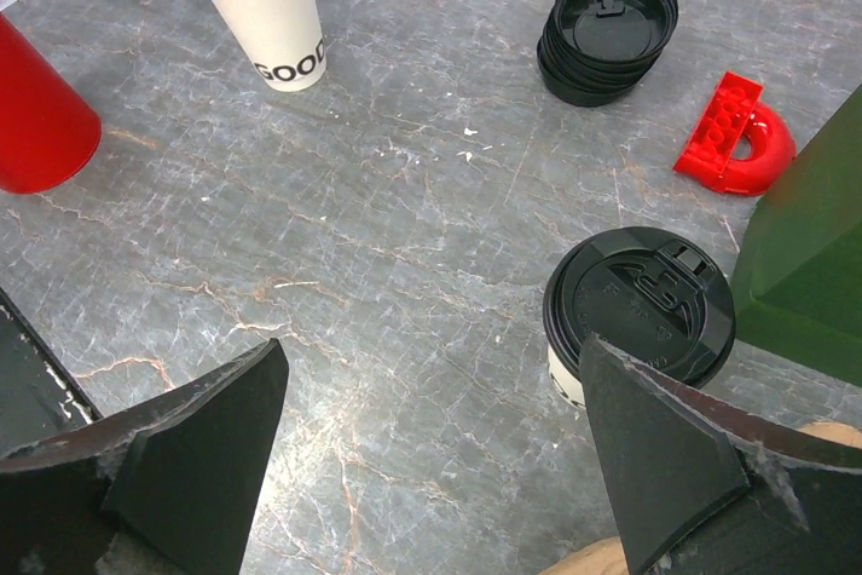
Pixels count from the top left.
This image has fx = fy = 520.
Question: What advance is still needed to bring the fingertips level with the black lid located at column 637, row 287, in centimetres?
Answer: 7.9 centimeters

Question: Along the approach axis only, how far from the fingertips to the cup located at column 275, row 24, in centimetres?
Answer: 34.0 centimeters

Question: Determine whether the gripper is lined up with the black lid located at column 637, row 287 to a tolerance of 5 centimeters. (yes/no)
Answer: no

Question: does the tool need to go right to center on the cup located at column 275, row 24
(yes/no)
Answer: no

